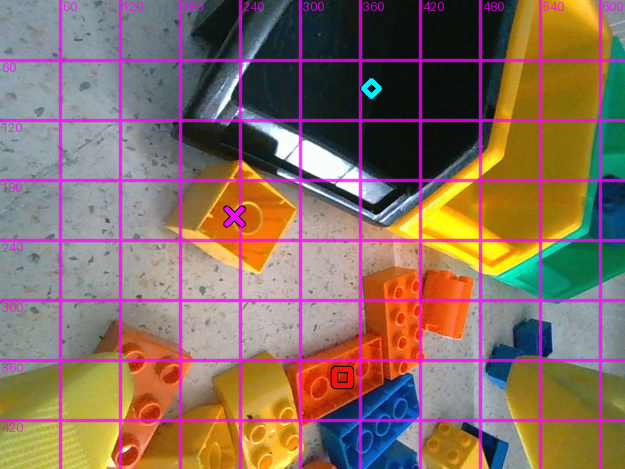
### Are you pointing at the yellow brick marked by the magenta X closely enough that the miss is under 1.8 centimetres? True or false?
False.

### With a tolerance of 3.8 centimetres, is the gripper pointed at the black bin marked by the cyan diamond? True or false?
False.

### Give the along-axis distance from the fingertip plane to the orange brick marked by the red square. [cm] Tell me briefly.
Approximately 9.4 centimetres.

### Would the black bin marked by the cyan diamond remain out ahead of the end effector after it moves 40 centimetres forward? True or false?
False.

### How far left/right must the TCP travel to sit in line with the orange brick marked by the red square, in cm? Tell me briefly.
My estimate is 1.5 centimetres to the right.

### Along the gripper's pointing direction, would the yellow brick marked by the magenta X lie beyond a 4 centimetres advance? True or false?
True.

